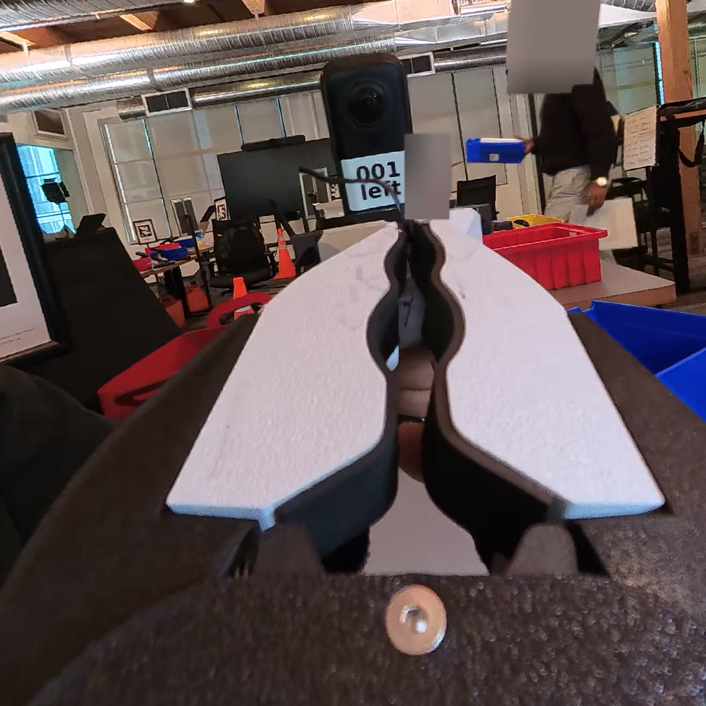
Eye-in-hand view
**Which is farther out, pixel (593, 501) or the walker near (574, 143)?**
the walker near (574, 143)

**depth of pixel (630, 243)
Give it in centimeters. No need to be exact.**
266 centimeters

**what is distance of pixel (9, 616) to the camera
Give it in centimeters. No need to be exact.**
6 centimeters

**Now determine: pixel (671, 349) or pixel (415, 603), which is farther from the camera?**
pixel (671, 349)

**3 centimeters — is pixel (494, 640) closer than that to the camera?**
no

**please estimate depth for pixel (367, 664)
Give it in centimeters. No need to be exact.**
5 centimeters

